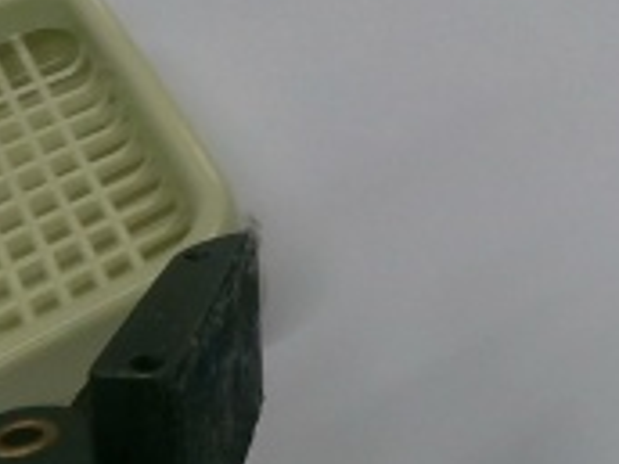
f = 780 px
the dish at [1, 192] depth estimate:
0.20 meters
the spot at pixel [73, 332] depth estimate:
0.16 meters
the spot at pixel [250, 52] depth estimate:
0.25 meters
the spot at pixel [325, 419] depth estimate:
0.17 meters
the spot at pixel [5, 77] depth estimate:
0.23 meters
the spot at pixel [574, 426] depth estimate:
0.16 meters
